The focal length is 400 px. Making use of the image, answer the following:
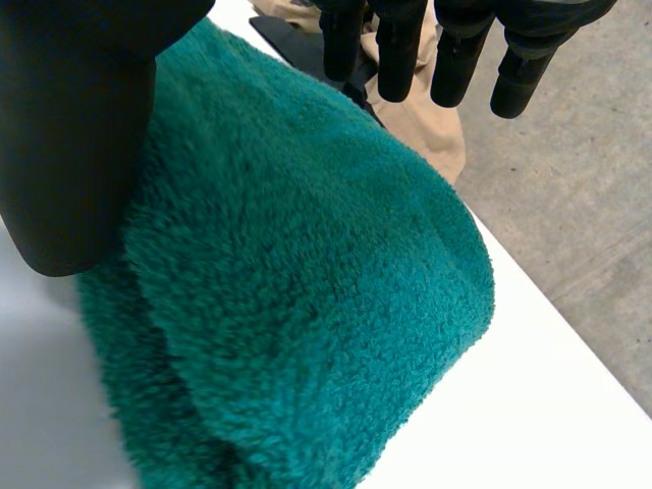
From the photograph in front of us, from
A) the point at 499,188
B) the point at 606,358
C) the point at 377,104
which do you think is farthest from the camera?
the point at 499,188

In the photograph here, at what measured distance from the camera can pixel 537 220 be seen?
66.7cm

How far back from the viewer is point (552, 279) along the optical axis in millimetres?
639

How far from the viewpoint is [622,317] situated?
572 mm

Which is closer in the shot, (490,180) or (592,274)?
(592,274)

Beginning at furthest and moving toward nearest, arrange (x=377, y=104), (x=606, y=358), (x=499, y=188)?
(x=499, y=188)
(x=606, y=358)
(x=377, y=104)

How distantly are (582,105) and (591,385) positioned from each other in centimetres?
46.1

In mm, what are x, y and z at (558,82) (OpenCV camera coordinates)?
(404, -273, 680)

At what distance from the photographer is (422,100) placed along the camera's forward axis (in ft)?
1.72

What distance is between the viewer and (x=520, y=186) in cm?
69.5

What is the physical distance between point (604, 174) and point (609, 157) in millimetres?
27

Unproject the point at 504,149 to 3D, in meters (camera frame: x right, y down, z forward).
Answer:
(0.330, -0.166, 0.722)

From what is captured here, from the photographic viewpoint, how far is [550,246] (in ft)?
2.13

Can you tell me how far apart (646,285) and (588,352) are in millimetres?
127

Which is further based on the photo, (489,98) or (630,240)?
(489,98)

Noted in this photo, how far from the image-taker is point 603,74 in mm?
636

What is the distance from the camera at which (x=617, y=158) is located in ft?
1.99

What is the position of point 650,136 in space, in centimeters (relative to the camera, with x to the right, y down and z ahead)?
(48.2, -15.5, 58.5)

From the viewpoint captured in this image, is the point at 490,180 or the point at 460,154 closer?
the point at 460,154

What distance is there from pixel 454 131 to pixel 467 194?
22.2 cm

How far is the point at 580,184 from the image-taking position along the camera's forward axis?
2.082ft

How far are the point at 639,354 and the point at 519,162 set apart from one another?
34.5 cm

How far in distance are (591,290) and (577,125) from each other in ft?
0.88
